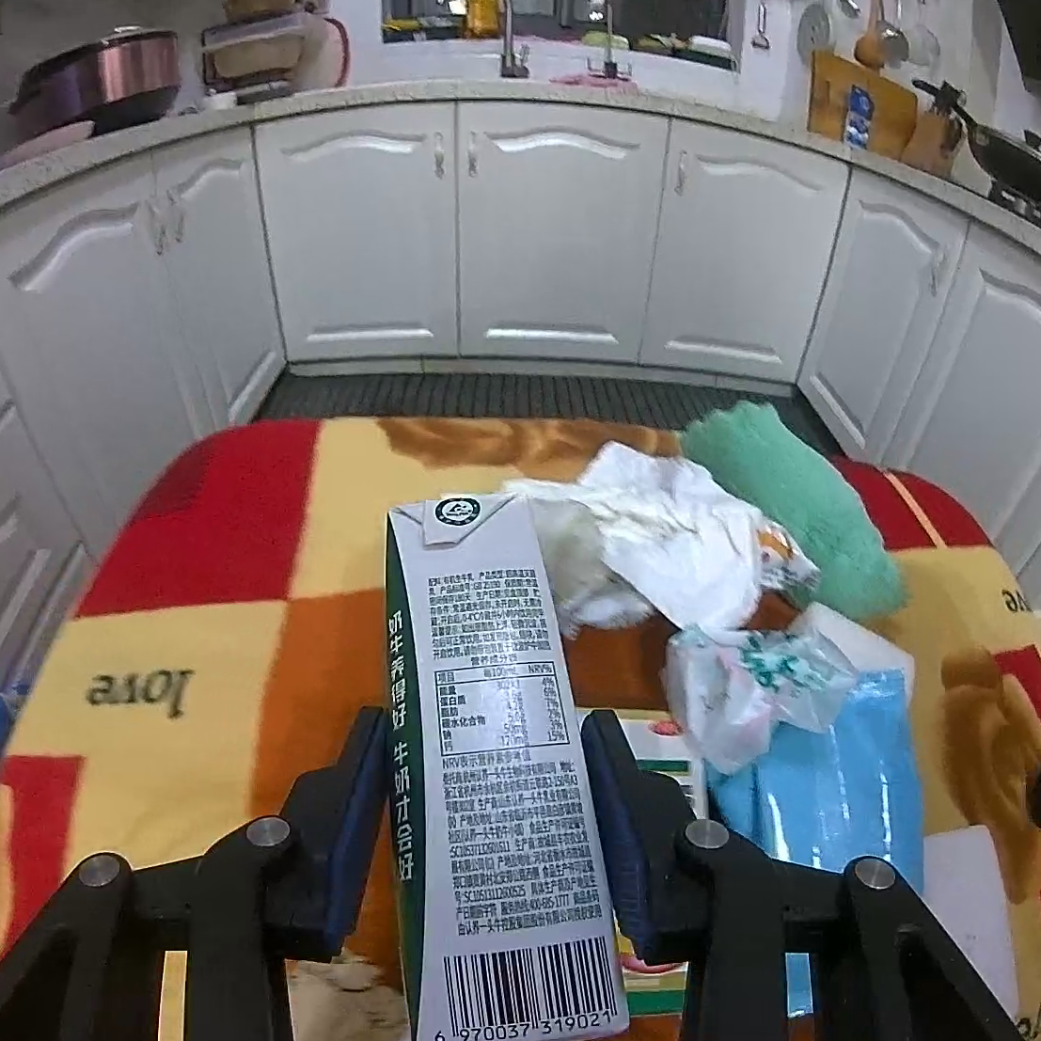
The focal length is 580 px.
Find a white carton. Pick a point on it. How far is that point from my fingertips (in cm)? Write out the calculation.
Where the fingertips would meet: at (484, 739), depth ≈ 13.1 cm
White carton: at (506, 921), depth ≈ 8.2 cm
Forward = object depth − fingertip depth = 8.2 − 13.1 = -4.9 cm
Right of the fingertips ≈ 0.4 cm
Down from the fingertips ≈ 1.8 cm
Total distance = √(forward² + right² + down²) = √((-4.9)² + 0.4² + 1.8²) = 5.2 cm
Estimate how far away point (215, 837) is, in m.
0.184
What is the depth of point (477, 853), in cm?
8.7
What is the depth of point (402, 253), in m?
1.169
